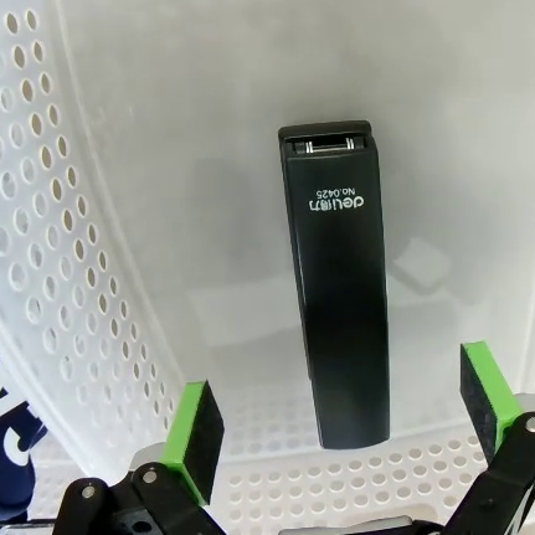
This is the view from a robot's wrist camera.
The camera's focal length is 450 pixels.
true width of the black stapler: 2.8 cm.
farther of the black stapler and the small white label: The small white label.
